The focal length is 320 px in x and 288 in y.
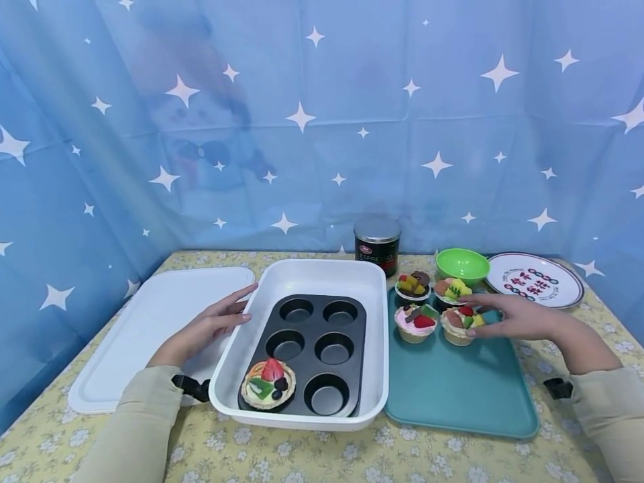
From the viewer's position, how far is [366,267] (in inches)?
25.19

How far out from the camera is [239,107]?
0.665 metres

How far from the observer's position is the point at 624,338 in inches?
20.78

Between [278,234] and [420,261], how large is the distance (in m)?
0.363

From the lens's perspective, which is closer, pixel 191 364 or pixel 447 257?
pixel 191 364

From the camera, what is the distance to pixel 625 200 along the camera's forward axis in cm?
56.1

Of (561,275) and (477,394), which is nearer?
(477,394)

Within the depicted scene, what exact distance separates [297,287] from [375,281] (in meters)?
0.159

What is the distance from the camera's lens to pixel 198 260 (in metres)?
0.832

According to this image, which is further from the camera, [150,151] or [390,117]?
[150,151]

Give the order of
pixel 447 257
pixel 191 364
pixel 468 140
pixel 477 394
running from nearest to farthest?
pixel 477 394 < pixel 191 364 < pixel 468 140 < pixel 447 257

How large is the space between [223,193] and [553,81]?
0.705 meters

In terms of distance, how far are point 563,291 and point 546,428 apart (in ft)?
1.101

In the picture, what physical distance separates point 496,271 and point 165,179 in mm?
778

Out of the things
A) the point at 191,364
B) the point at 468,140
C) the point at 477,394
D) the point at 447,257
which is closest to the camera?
the point at 477,394

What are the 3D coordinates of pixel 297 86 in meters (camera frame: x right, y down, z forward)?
(-0.046, -0.329, 0.611)

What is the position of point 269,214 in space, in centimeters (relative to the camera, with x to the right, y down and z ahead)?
(-12.7, -7.2, 78.8)

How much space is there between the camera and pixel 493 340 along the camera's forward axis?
53.3 centimetres

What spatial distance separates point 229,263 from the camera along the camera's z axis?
81.3cm

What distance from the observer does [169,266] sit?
81.6 centimetres

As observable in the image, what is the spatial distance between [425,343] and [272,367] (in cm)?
27.2

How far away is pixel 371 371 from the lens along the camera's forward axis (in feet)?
1.705

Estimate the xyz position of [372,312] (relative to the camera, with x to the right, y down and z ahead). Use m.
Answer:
(0.096, 0.151, 0.599)
